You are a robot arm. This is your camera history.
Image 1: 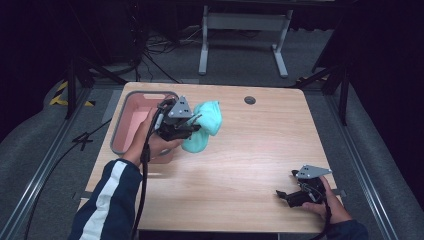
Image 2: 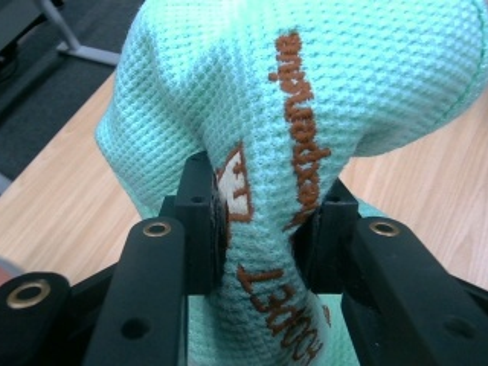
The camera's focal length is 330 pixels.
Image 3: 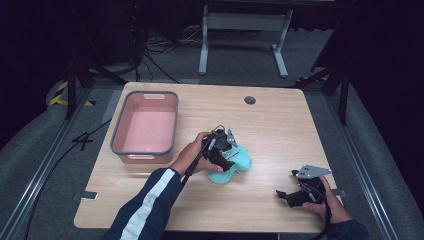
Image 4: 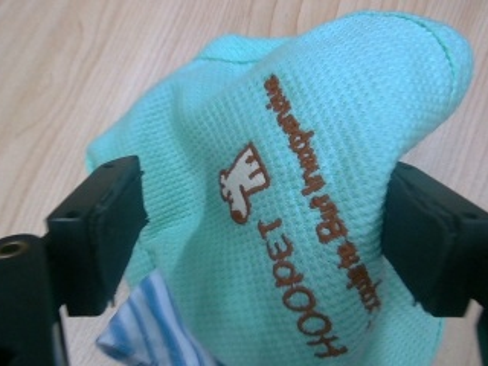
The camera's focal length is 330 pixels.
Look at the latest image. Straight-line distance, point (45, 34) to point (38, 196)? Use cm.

9.8 centimeters

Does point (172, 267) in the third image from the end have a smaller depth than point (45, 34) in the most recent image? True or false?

true

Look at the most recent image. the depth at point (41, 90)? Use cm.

18.1 centimeters

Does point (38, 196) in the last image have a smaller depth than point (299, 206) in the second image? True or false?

false

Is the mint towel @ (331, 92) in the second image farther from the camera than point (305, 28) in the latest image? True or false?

false

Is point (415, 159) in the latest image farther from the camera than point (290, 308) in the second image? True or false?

true

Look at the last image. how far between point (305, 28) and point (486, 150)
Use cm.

10.5 centimeters

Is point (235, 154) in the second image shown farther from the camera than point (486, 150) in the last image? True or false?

false

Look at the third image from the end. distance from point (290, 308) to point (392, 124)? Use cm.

5.1 centimeters

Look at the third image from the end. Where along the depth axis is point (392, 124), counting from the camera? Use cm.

8.0 centimeters

